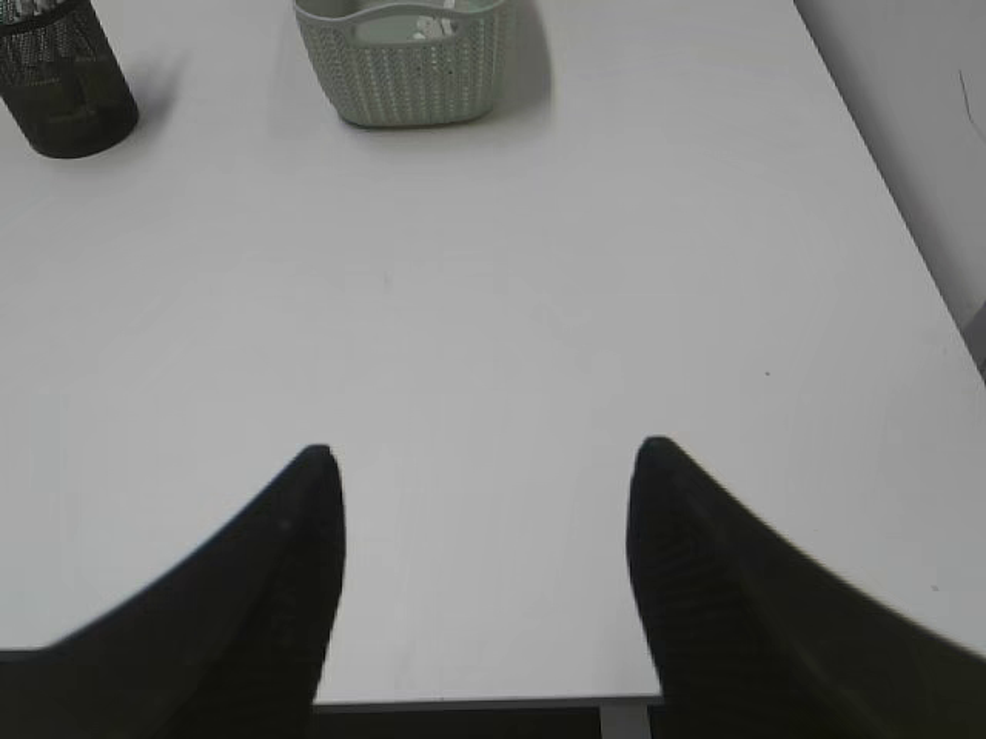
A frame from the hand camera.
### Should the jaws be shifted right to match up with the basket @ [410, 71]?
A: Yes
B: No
B

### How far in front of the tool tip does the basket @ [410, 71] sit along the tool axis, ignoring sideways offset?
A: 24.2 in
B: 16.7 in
B

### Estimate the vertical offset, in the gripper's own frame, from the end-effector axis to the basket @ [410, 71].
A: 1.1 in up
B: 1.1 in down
A

